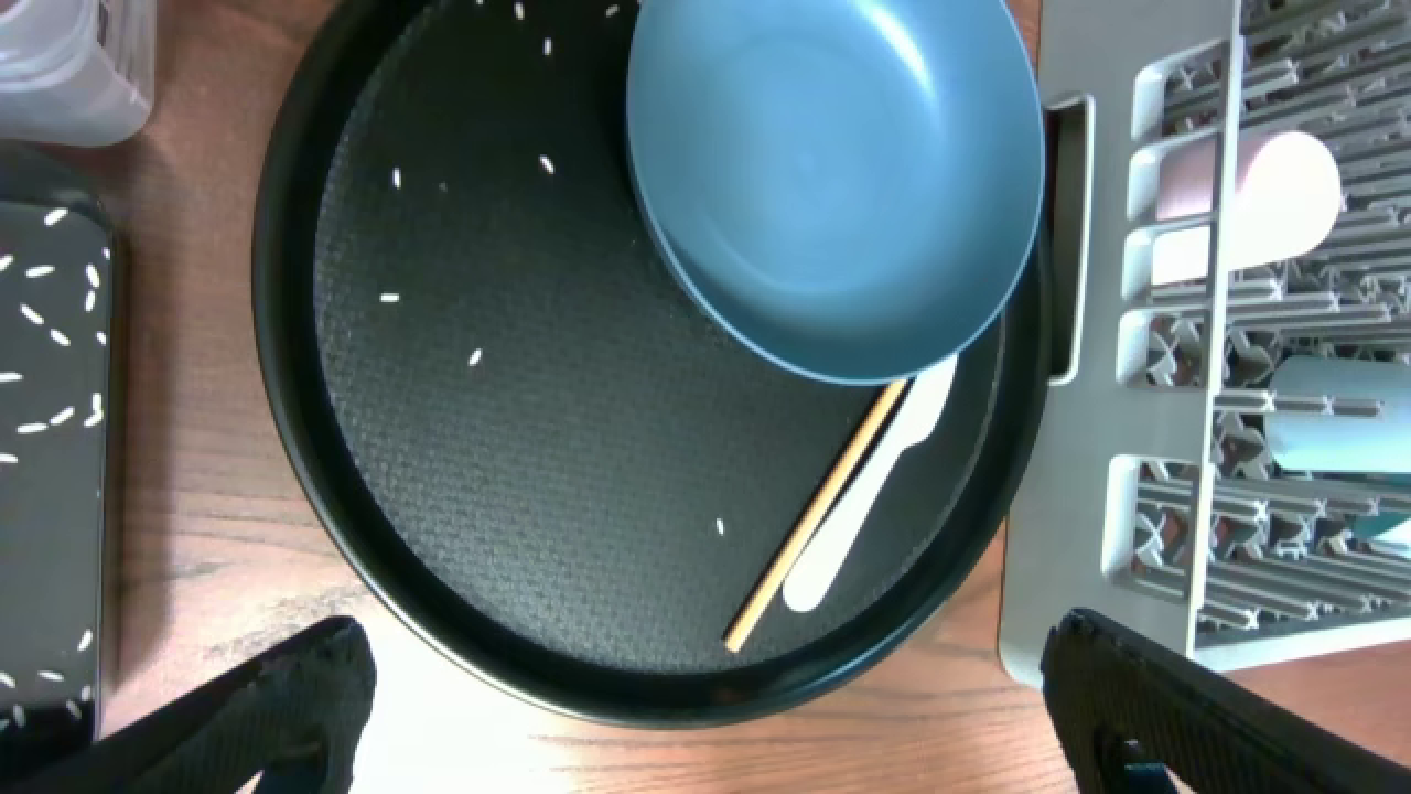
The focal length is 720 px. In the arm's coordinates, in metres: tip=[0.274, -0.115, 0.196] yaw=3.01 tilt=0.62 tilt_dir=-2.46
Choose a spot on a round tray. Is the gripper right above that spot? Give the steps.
Round tray: at (561, 455)
Going straight down, the gripper lands at: (479, 473)
Gap right in the image ≈ 0.031 m
Gap up in the image ≈ 0.006 m
Image right, in the arm's axes = (cos(yaw), sin(yaw)) = (cos(3.01), sin(3.01)) = (-0.991, 0.131)
Image up, in the arm's axes = (-sin(yaw), cos(yaw)) = (-0.131, -0.991)
Move = gap right × image right + gap up × image up = 0.031 × (-0.991, 0.131) + 0.006 × (-0.131, -0.991) = (-0.032, -0.002) m
Target = tip + move = (0.274, -0.115) + (-0.032, -0.002) = (0.242, -0.117) m
Distance to move = √((-0.032)² + (-0.002)²) = 0.032 m
Lined up (within 0.02 m)? 0.032 ≥ 0.02, so no
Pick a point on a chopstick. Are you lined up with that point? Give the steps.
Chopstick: at (825, 497)
Going straight down, the gripper lands at: (479, 473)
Gap right in the image ≈ 0.157 m
Gap up in the image ≈ -0.019 m
Image right, in the arm's axes = (cos(yaw), sin(yaw)) = (cos(3.01), sin(3.01)) = (-0.991, 0.131)
Image up, in the arm's axes = (-sin(yaw), cos(yaw)) = (-0.131, -0.991)
Move = gap right × image right + gap up × image up = 0.157 × (-0.991, 0.131) + (-0.019) × (-0.131, -0.991) = (-0.153, 0.039) m
Target = tip + move = (0.274, -0.115) + (-0.153, 0.039) = (0.121, -0.076) m
Distance to move = √((-0.153)² + 0.039²) = 0.158 m
Lined up (within 0.02 m)? 0.158 ≥ 0.02, so no
